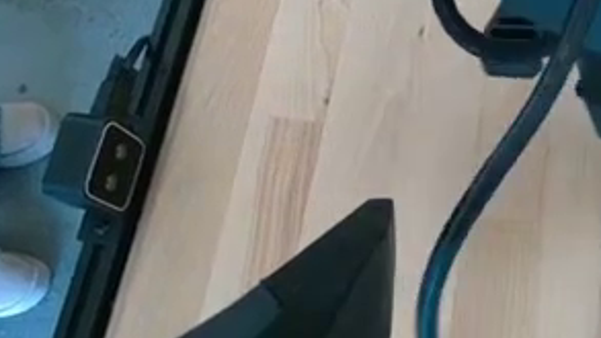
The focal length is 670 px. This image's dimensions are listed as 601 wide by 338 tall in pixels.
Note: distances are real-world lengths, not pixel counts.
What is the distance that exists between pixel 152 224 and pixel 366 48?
0.171 meters

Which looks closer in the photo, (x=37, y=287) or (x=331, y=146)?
(x=331, y=146)

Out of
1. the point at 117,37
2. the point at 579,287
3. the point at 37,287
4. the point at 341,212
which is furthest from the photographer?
the point at 117,37

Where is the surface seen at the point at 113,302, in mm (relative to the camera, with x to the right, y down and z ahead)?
(-105, 77, 422)

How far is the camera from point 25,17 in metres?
1.491

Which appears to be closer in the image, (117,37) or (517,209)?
(517,209)

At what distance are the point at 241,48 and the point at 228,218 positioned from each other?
11.3 centimetres

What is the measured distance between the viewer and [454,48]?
0.419 m

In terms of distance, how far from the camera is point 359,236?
9.0cm

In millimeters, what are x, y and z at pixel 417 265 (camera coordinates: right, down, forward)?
(69, 56, 389)

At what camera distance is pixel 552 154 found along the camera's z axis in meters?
0.389

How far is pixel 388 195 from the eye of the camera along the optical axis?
40.3 cm

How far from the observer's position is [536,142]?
0.394 metres

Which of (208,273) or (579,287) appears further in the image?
(208,273)

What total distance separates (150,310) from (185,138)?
0.105m

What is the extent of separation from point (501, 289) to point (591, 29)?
8.51 inches

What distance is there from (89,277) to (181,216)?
6.1cm

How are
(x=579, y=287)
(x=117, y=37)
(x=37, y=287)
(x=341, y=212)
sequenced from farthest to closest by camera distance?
1. (x=117, y=37)
2. (x=37, y=287)
3. (x=341, y=212)
4. (x=579, y=287)

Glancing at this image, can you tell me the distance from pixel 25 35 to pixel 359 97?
1.232 m

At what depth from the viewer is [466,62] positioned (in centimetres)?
41.5

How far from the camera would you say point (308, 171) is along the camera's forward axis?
1.368ft

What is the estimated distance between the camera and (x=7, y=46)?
148.0 cm

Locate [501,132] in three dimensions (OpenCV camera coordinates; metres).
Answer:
(0.125, -0.023, 0.400)
